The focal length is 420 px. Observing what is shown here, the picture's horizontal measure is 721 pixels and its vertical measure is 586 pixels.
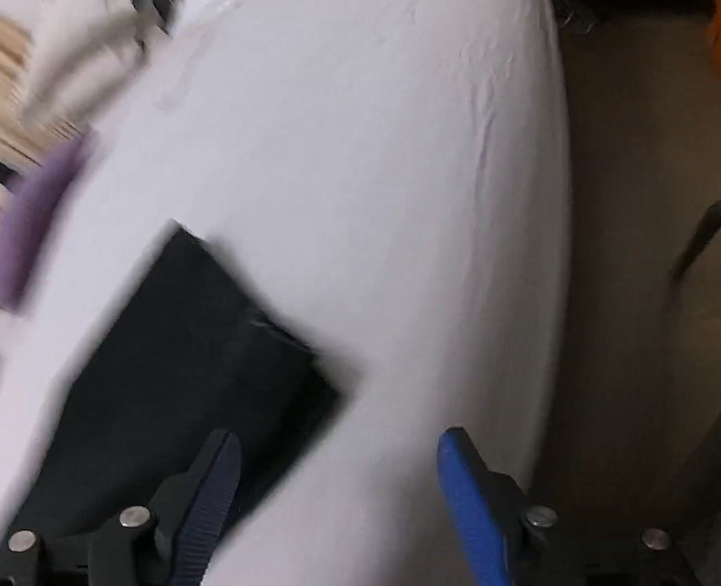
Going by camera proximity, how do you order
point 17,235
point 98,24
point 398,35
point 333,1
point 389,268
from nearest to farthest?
point 389,268 → point 398,35 → point 333,1 → point 17,235 → point 98,24

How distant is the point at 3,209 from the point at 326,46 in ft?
2.69

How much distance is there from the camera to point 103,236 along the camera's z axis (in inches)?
17.37

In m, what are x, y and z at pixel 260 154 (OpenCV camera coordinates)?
(-0.074, -0.105, 0.299)

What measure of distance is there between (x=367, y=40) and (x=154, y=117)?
16.40 inches

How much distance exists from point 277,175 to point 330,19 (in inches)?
9.33

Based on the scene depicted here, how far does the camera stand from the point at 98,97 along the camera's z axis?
116.5cm

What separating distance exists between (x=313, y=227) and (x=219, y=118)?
241mm

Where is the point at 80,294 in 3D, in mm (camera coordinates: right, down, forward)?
(-323, -4, 408)

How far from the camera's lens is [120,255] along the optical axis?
374 millimetres

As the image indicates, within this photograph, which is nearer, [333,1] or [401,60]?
[401,60]

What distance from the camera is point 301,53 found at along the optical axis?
36.1 cm

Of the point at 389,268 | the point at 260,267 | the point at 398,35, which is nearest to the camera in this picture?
the point at 389,268

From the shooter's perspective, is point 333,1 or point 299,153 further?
point 333,1

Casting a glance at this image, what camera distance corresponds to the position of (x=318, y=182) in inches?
9.75

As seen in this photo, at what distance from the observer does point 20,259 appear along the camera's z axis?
630 mm

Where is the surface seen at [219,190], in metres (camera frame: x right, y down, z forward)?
(-0.109, -0.082, 0.309)

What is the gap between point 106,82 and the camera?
107.2 cm

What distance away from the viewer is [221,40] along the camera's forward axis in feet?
1.90

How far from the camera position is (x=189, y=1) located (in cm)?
88.2

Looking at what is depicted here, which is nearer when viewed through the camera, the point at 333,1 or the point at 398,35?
the point at 398,35

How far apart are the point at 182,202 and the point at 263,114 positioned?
0.10 metres

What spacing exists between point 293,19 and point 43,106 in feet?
4.84
